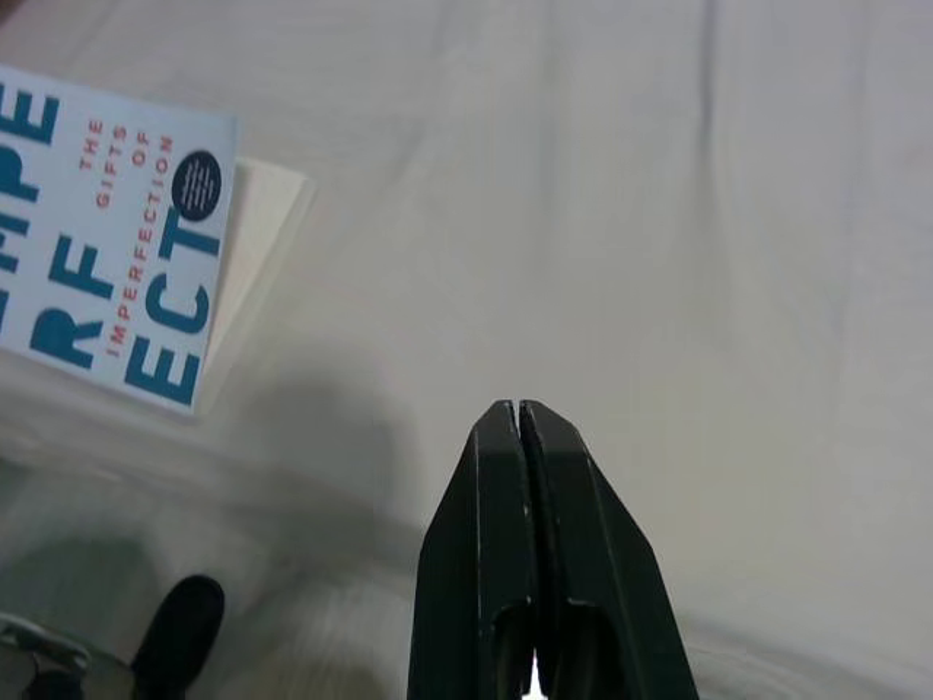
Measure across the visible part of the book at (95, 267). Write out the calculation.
Actual size ~ 14.9 cm
Opposite edges: (79, 376), (122, 98)
Apparent size = sqrt((122 - 79)**2 + (376 - 98)**2) = 281 px
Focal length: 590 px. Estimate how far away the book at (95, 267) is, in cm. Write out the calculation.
Distance = focal length * actual size / apparent size = 590 * 14.9 / 281 = 31.3 cm
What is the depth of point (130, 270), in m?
0.302
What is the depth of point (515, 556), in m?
0.067
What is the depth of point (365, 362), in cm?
30.4
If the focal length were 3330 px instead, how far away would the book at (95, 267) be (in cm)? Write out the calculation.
Distance = focal length * actual size / apparent size = 3330 * 14.9 / 281 = 176.6 cm
